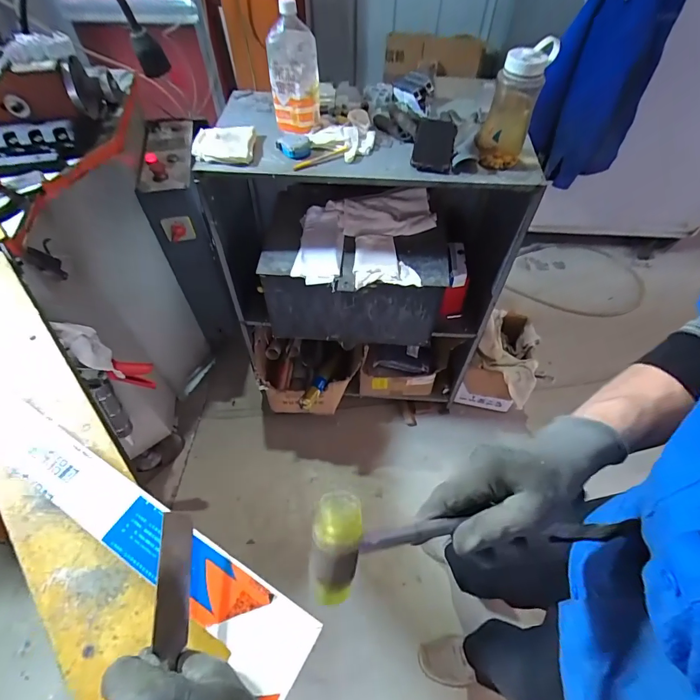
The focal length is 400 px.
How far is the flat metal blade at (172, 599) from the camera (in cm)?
30.8
